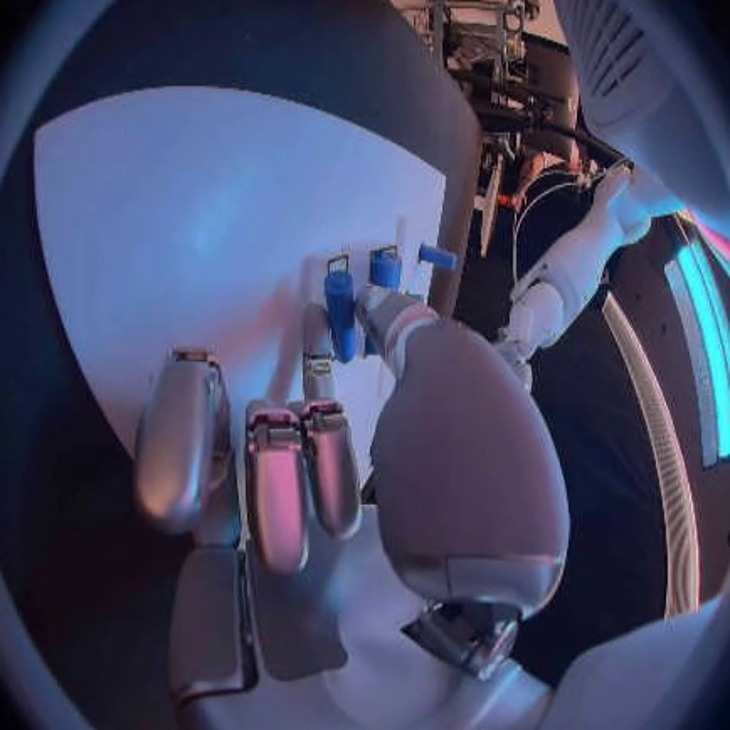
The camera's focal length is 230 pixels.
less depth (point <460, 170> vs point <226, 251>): point <226, 251>
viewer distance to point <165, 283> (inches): 2.5
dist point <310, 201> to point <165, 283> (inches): 3.1
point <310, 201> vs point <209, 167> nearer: point <209, 167>
